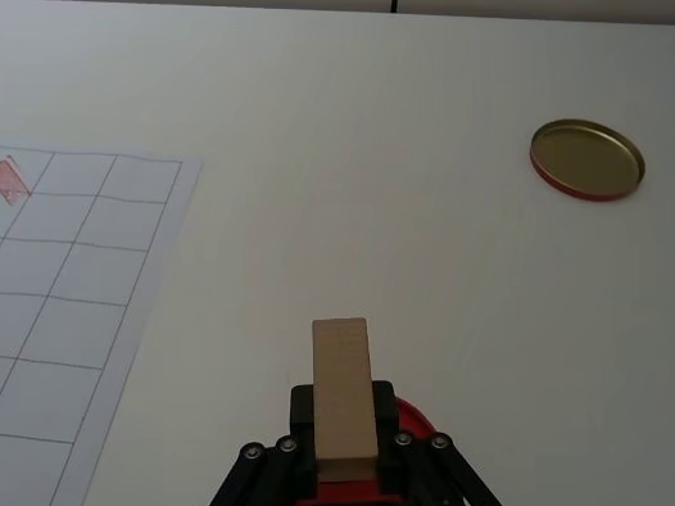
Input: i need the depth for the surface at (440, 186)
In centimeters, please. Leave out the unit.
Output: 27.8
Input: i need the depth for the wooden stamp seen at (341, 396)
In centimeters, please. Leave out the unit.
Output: 15.2
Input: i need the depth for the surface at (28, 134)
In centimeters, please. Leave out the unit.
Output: 29.4
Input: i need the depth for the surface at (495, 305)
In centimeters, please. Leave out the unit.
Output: 24.4
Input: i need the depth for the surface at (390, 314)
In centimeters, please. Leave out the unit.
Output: 24.1
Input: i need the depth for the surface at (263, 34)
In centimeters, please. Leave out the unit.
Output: 34.8
